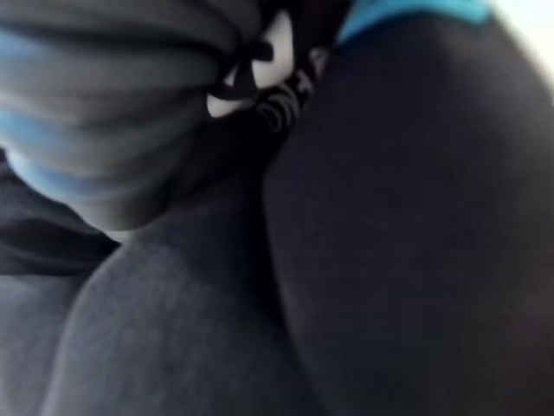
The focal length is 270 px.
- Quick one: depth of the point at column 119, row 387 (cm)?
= 5.1
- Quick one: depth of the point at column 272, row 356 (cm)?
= 4.8
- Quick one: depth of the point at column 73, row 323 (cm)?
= 6.4
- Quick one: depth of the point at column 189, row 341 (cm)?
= 5.0
